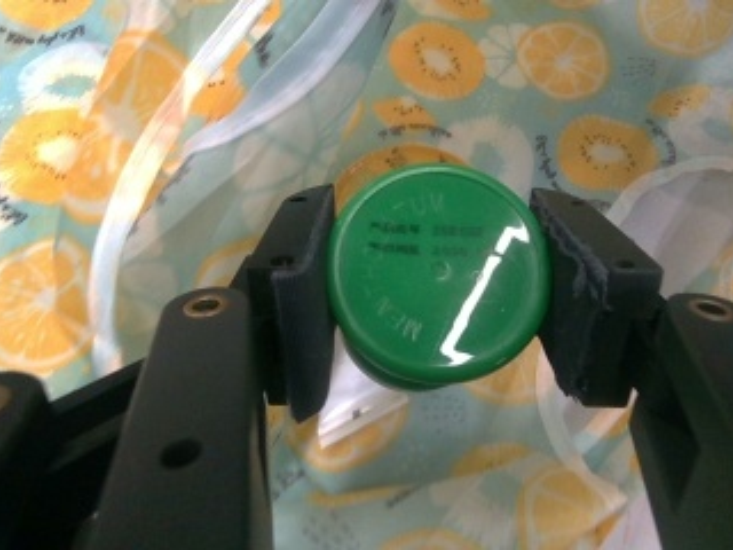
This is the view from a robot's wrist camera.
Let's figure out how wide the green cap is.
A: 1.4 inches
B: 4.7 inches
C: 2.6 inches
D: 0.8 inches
A
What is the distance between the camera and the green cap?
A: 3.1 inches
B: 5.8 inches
A
